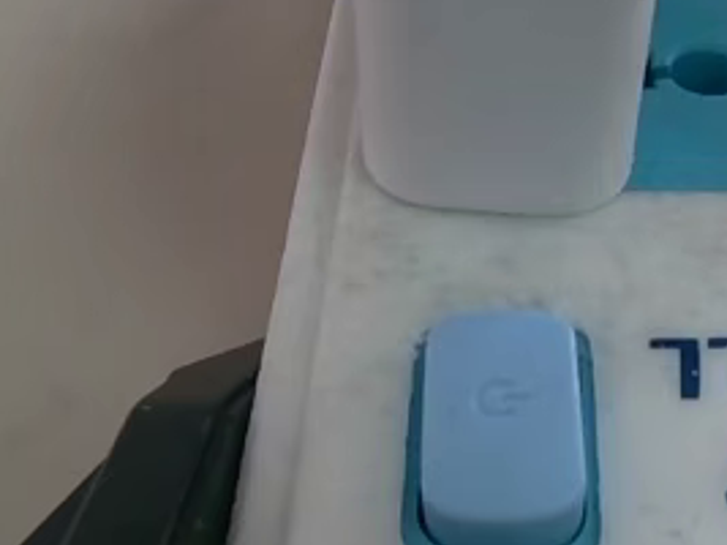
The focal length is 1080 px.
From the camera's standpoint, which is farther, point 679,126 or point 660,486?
point 679,126

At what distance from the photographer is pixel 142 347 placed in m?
0.125

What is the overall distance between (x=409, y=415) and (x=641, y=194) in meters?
0.031

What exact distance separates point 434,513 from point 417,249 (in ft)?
0.092

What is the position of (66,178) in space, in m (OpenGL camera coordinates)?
(-0.038, 0.012, -0.145)

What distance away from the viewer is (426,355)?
0.262ft

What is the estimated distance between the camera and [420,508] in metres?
0.074

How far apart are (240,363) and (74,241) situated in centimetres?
5.1

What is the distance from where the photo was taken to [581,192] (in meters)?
0.091

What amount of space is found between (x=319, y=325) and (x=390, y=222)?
1.3 cm

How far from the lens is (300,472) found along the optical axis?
77mm

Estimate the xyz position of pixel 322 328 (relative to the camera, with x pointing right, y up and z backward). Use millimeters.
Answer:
(-3, -4, -87)

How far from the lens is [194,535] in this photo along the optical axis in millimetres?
73

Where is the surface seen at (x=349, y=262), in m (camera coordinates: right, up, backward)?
(-0.001, 0.001, -0.092)

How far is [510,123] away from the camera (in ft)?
0.290

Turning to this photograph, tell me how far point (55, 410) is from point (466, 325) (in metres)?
0.058

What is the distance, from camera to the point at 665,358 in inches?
3.19

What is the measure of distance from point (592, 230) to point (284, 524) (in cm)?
3.7

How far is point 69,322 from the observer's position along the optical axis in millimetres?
128
